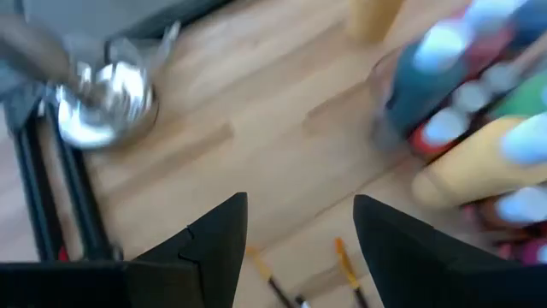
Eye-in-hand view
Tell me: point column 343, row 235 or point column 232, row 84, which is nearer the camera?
point column 343, row 235
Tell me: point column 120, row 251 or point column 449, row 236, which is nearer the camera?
point column 449, row 236
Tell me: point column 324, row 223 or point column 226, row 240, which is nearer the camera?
point column 226, row 240
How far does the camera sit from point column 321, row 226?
around 32.3 centimeters
